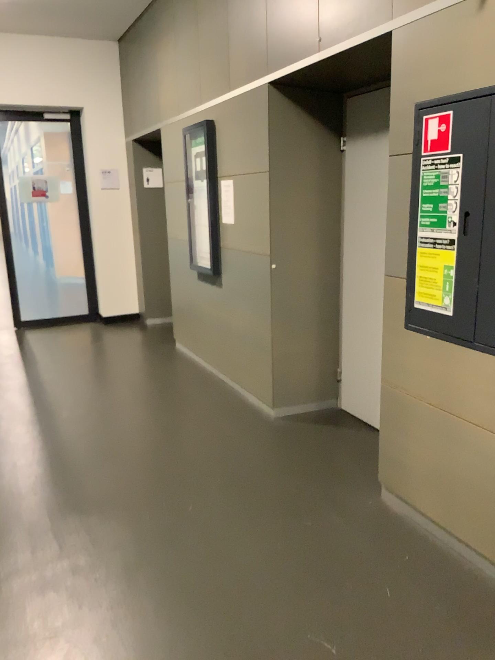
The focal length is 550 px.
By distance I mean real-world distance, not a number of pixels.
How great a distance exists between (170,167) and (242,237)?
1522 mm

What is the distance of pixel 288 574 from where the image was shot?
2.16 meters

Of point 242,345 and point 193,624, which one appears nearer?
point 193,624

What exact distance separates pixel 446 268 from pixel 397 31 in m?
0.99

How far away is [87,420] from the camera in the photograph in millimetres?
3734

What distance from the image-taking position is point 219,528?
97.0 inches

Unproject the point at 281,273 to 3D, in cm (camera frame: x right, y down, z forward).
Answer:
(22, -31, 346)

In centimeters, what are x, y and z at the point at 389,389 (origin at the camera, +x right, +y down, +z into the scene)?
(65, 30, 249)

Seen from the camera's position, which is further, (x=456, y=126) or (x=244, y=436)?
(x=244, y=436)

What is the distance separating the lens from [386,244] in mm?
2438

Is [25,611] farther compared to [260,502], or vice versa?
[260,502]

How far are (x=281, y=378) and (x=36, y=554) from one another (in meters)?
1.80

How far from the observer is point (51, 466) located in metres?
3.08

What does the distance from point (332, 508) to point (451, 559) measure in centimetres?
57

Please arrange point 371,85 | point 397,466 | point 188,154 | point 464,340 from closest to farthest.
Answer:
point 464,340, point 397,466, point 371,85, point 188,154

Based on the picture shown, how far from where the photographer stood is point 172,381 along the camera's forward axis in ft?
14.7

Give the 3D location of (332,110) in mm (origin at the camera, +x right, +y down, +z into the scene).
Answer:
(536, -1317, 3430)

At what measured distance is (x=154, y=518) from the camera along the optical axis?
8.36 feet

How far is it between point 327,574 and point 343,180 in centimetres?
232

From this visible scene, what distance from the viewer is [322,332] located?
3.69 metres

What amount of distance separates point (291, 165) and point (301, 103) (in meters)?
0.36

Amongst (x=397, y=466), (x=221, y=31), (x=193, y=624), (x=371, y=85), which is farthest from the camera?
(x=221, y=31)

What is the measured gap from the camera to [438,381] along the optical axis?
2221 millimetres
